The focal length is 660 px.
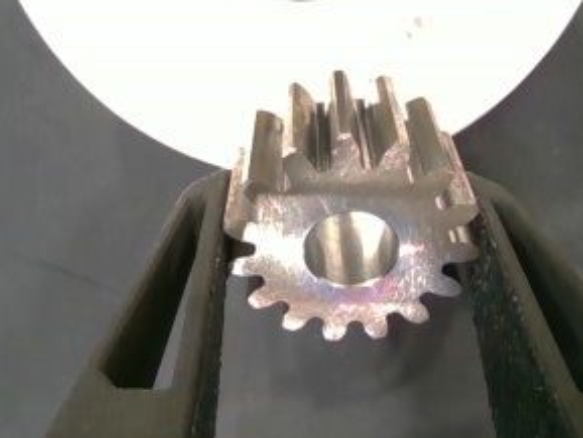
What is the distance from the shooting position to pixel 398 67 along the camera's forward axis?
15.8 cm

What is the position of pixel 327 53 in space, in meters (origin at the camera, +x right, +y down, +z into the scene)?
(0.009, -0.039, 0.156)

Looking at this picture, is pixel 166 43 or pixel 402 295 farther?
pixel 166 43

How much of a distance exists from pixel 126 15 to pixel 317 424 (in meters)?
0.141

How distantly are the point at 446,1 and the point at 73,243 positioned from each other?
0.117 m

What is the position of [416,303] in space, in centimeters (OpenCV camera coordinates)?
(2.1, 1.4, 11.1)

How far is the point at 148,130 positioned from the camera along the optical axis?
0.163 m

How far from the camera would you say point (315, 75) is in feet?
0.518

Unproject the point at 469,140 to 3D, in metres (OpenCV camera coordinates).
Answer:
(0.047, -0.021, 0.173)

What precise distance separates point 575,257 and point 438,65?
75mm

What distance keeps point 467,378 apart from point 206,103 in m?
0.121

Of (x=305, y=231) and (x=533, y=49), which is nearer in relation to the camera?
(x=305, y=231)

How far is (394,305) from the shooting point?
0.112 m

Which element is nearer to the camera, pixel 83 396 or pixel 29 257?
pixel 83 396

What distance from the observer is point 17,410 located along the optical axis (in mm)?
209

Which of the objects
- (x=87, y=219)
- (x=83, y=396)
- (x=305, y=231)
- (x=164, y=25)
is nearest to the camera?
(x=83, y=396)

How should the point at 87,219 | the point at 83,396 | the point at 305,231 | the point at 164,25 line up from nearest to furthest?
1. the point at 83,396
2. the point at 305,231
3. the point at 164,25
4. the point at 87,219

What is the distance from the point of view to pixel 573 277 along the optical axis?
9.5 centimetres

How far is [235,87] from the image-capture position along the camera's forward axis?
0.159 meters

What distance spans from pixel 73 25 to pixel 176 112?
31 millimetres

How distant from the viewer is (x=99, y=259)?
18.5 cm

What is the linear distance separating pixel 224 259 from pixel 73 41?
0.263 ft

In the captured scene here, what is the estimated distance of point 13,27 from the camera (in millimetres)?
155
